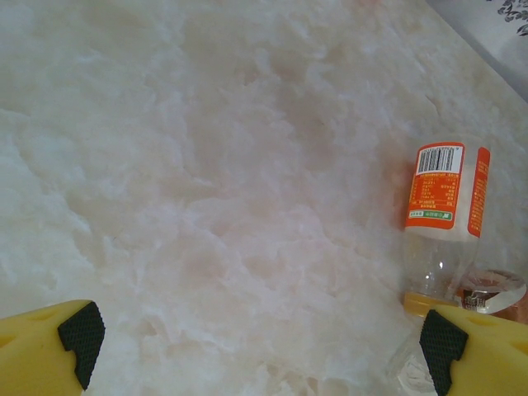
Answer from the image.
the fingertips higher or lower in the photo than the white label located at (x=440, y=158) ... lower
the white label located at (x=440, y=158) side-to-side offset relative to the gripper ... 15 centimetres right
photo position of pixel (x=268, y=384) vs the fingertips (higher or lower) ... lower
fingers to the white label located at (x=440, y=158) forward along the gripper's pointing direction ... 19 centimetres
